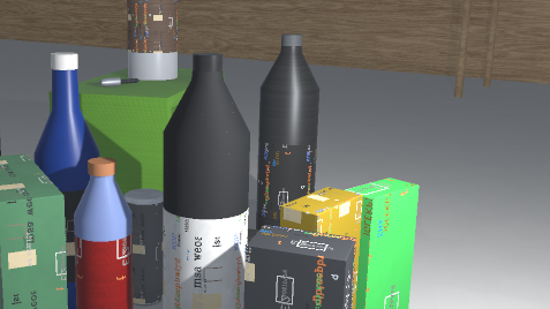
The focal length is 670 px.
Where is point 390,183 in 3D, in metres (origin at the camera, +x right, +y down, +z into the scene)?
(0.129, 0.033, 0.774)

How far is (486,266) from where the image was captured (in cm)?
97.7

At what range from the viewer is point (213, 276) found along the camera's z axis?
0.66 meters

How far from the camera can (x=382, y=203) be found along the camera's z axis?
2.394 feet

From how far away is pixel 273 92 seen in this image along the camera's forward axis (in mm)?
965

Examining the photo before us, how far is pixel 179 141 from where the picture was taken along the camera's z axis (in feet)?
2.08

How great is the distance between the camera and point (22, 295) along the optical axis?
583mm

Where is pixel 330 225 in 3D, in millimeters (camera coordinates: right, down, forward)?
(53, 69, 662)

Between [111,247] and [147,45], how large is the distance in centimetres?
37.7

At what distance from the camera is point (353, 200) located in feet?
2.27

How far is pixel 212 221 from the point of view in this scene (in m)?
0.65

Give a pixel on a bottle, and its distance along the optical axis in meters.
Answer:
(206, 210), 0.642 meters
